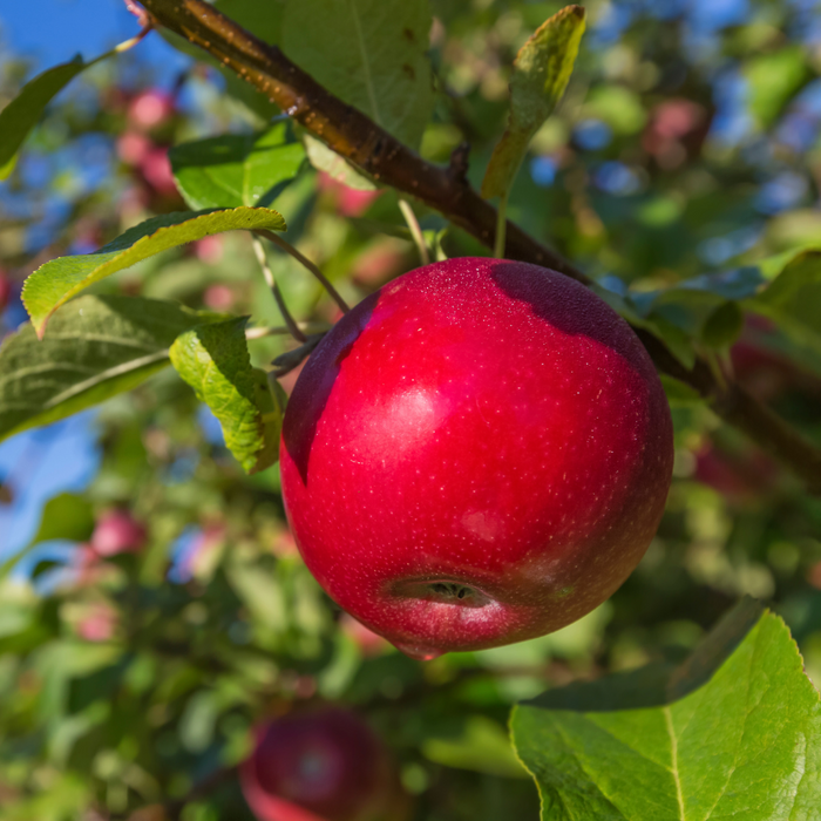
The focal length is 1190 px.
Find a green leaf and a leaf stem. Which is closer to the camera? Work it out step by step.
Green leaf: at (130, 252), depth: about 20.7 cm
Leaf stem: at (277, 292), depth: about 27.6 cm
Depths: 20.7 < 27.6
Closer to the camera: green leaf
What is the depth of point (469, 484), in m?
0.219
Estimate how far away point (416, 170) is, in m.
0.261
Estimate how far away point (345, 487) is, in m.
0.229
